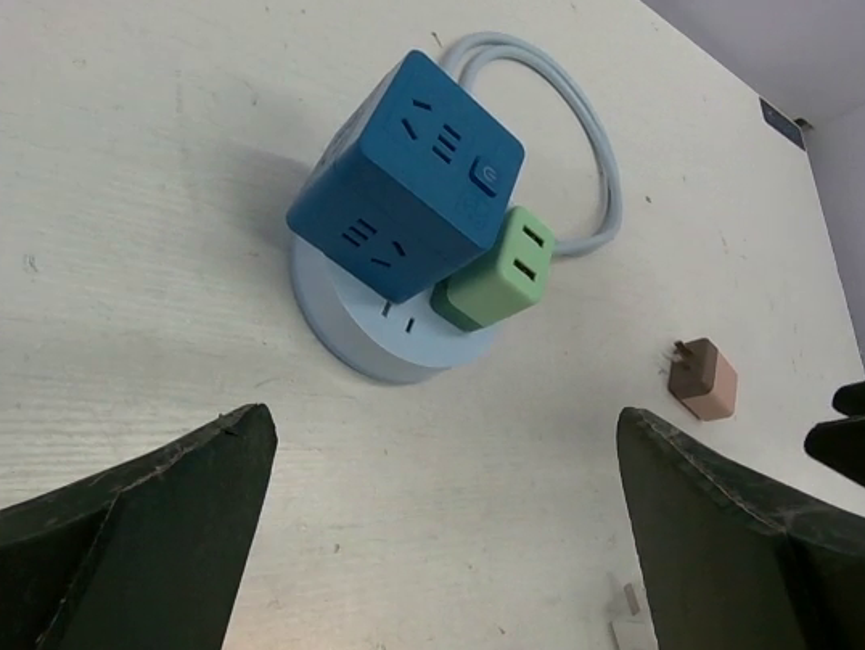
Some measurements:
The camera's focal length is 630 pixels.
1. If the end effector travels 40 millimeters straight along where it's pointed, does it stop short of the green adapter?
Yep.
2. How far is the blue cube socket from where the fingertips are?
92 millimeters.
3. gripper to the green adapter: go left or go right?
Right.
